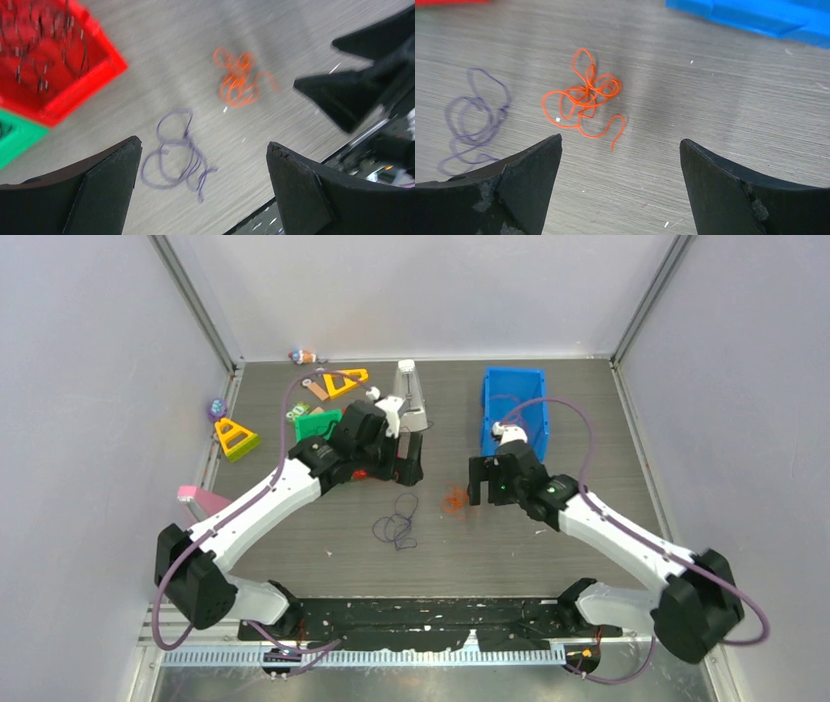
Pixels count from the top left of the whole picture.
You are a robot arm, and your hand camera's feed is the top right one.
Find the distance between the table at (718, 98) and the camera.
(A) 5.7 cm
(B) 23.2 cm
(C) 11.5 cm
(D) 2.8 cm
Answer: B
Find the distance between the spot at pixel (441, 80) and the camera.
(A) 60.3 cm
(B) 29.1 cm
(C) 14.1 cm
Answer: B
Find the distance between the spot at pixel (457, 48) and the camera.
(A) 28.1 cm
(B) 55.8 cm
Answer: A
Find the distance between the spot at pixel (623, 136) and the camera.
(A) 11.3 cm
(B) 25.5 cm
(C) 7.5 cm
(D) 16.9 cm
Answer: B
